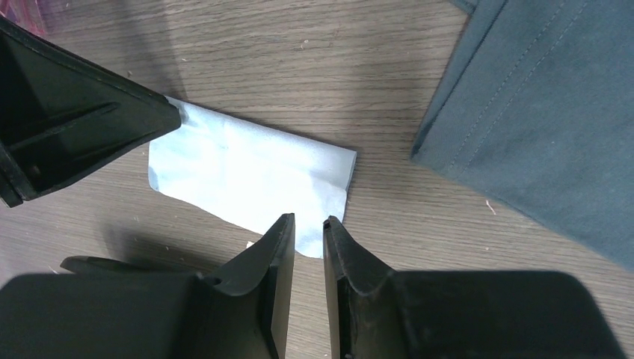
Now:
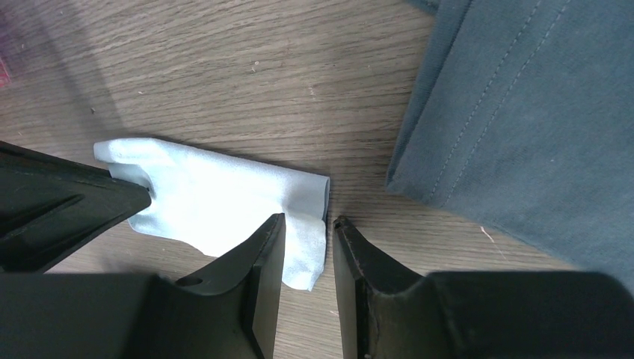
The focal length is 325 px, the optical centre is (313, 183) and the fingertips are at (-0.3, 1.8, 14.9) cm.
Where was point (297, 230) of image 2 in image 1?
[319, 200]
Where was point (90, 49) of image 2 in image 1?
[140, 15]
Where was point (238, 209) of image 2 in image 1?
[263, 177]
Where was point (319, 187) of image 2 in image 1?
[345, 160]
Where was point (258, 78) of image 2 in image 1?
[305, 55]
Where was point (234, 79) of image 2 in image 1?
[281, 54]
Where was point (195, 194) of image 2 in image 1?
[222, 161]
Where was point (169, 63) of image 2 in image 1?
[219, 35]
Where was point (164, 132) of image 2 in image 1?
[201, 99]
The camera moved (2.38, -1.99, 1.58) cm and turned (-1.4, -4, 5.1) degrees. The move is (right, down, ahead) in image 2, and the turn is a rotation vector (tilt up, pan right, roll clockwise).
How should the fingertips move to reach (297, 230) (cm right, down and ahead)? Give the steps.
Same point in image 1: (319, 200)
Lens distortion: small
With the camera's turn undone = (319, 200) rotated by (1.4, 4, -5.1) degrees = (343, 190)
Parallax in x = 343 − 297 = 46 px
Pixels from centre = 343 − 313 = 30 px
Depth = (focal length × move right − pixels from centre × move ahead) ÷ parallax = (325 × 2.38 − 30 × 1.58) ÷ 46 = (773.5 − 47.4) ÷ 46 = 726.1 ÷ 46 = 15.8 cm
Right of the camera = (x − centre x) × depth ÷ focal length = (297 − 313) × 15.8 ÷ 325 = -0.8 cm
Down from the camera = (y − centre y) × depth ÷ focal length = (230 − 183) × 15.8 ÷ 325 = 2.3 cm
From the fingertips = (right, down, depth) − fingertips = (-0.8, 2.3, 15.8) − (-0.3, 1.8, 14.9) = (-0.5, 0.5, 0.9) cm
Is that point where the fingertips would close? yes
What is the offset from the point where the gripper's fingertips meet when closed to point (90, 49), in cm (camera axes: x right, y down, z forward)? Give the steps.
Same point in image 1: (140, 15)
Lens distortion: small
With the camera's turn undone = (140, 15) rotated by (1.4, 4, -5.1) degrees = (152, 26)
Parallax in x = 152 − 90 = 62 px
Pixels from centre = 152 − 313 = -161 px
Depth = (focal length × move right − pixels from centre × move ahead) ÷ parallax = (325 × 2.38 − (-161) × 1.58) ÷ 62 = (773.5 − (-254.38)) ÷ 62 = 1027.88 ÷ 62 = 16.6 cm
Right of the camera ≈ -11.5 cm
Down from the camera ≈ -7.0 cm
From the fingertips = (right, down, depth) − fingertips = (-11.5, -7.0, 16.6) − (-0.3, 1.8, 14.9) = (-11.2, -8.8, 1.7) cm
Is that point where the fingertips would close? no
